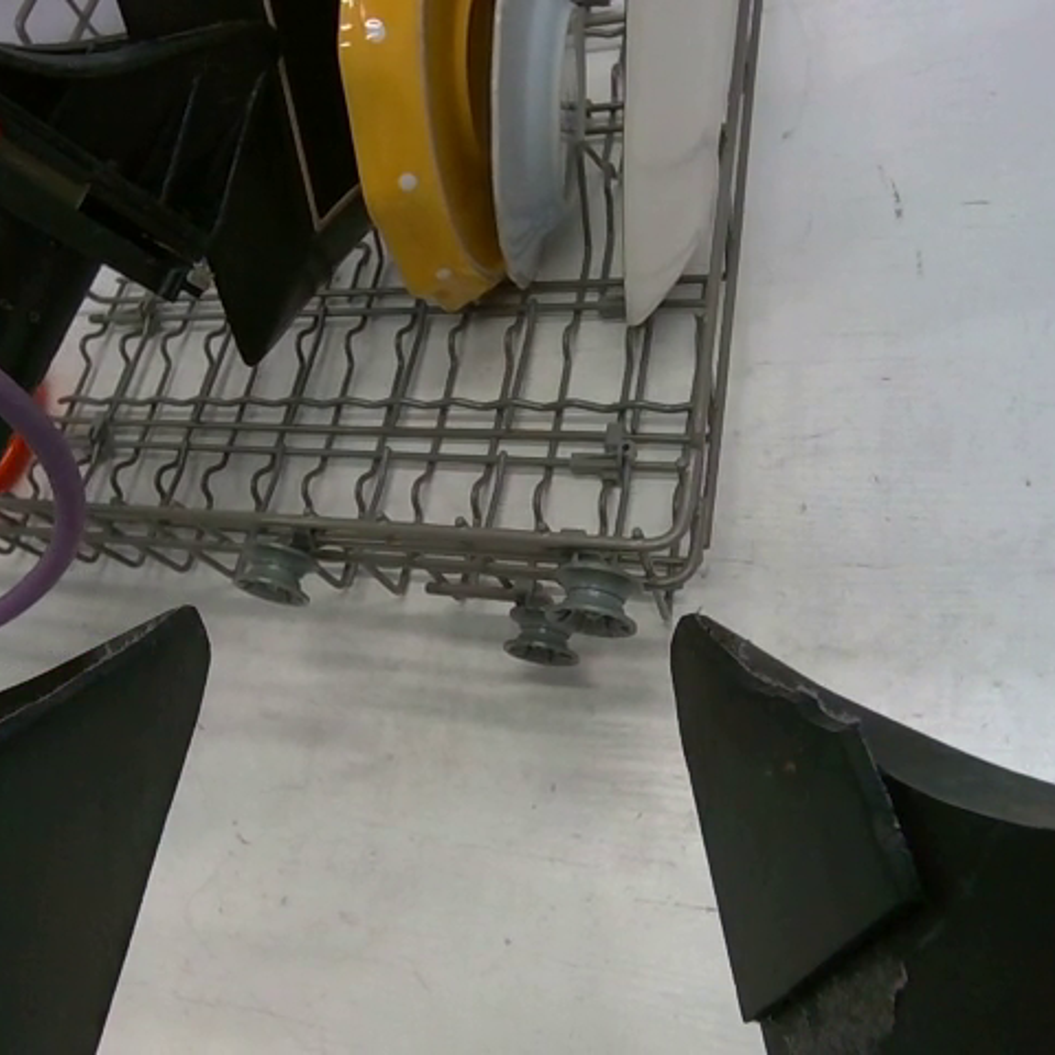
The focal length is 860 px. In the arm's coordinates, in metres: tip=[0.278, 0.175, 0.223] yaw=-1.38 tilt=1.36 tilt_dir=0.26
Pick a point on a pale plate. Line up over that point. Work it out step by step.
Pale plate: at (680, 38)
Going straight down, the gripper lands at: (632, 815)
Gap right in the picture ≈ 0.056 m
Gap up in the picture ≈ 0.212 m
Picture right, in the arm's axes = (cos(yaw), sin(yaw)) = (cos(-1.38), sin(-1.38)) = (0.190, -0.982)
Picture up, in the arm's axes = (-sin(yaw), cos(yaw)) = (0.982, 0.190)
Move = gap right × picture right + gap up × picture up = 0.056 × (0.190, -0.982) + 0.212 × (0.982, 0.190) = (0.219, -0.015) m
Target = tip + move = (0.278, 0.175) + (0.219, -0.015) = (0.497, 0.160) m
Distance to move = √(0.219² + (-0.015)²) = 0.220 m
Already lined up (within 0.02 m)? 0.220 ≥ 0.02, so no
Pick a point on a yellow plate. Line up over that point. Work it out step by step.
Yellow plate: at (416, 56)
Going straight down, the gripper lands at: (632, 815)
Gap right in the picture ≈ -0.030 m
Gap up in the picture ≈ 0.227 m
Picture right, in the arm's axes = (cos(yaw), sin(yaw)) = (cos(-1.38), sin(-1.38)) = (0.190, -0.982)
Picture up, in the arm's axes = (-sin(yaw), cos(yaw)) = (0.982, 0.190)
Move = gap right × picture right + gap up × picture up = -0.030 × (0.190, -0.982) + 0.227 × (0.982, 0.190) = (0.217, 0.073) m
Target = tip + move = (0.278, 0.175) + (0.217, 0.073) = (0.495, 0.248) m
Distance to move = √(0.217² + 0.073²) = 0.229 m
Already lined up (within 0.02 m)? 0.229 ≥ 0.02, so no
